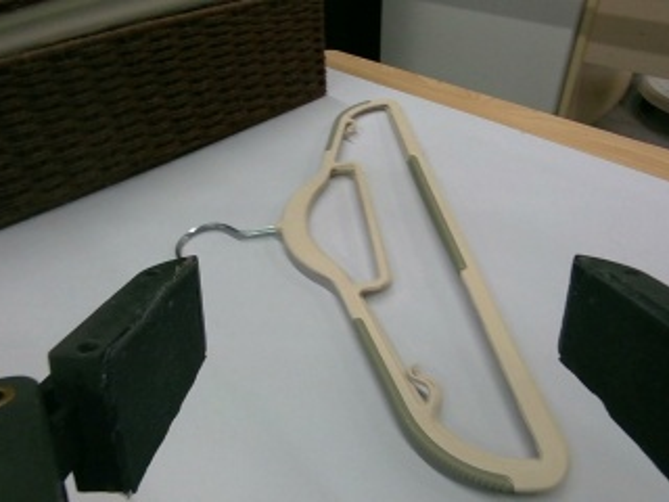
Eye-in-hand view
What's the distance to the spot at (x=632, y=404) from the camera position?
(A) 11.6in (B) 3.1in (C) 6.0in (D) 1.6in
(B)

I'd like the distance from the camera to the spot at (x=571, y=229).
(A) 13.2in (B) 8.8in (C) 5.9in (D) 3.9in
(A)

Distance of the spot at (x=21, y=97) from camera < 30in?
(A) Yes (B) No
(A)

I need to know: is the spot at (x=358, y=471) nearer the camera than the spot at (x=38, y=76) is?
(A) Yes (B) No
(A)

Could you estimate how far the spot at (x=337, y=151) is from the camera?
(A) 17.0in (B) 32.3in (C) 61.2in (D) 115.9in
(A)

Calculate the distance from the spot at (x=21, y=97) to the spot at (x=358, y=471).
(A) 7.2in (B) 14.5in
(B)

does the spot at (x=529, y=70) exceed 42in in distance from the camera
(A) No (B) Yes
(B)

